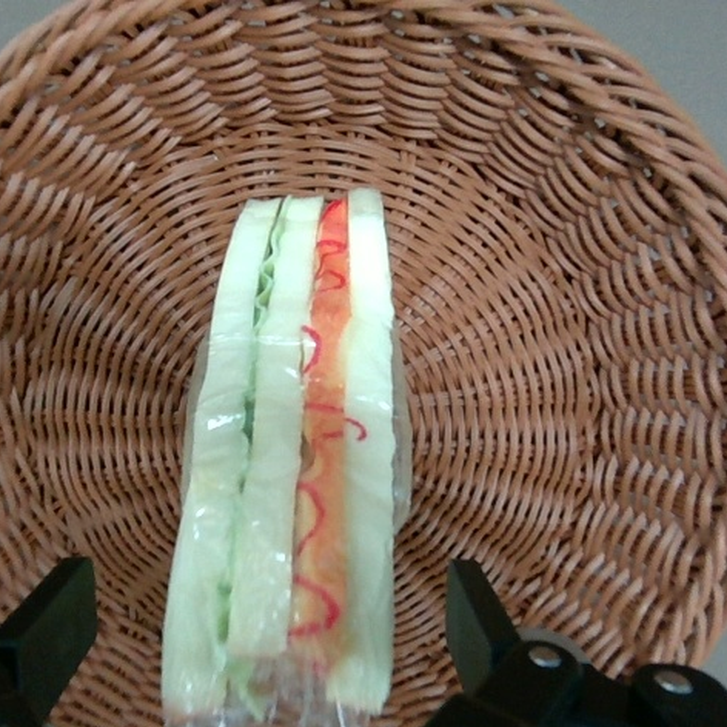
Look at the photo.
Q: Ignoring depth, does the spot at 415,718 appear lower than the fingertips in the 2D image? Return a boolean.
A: true
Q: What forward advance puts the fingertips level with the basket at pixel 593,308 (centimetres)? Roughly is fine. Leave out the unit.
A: 6
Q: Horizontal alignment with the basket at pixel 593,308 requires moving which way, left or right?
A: right
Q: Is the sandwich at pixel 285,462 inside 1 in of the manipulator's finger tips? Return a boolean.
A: false
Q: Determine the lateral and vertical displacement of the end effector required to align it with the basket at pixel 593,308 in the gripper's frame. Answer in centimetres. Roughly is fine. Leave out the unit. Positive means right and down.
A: 11, -7
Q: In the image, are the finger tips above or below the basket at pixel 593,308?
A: below
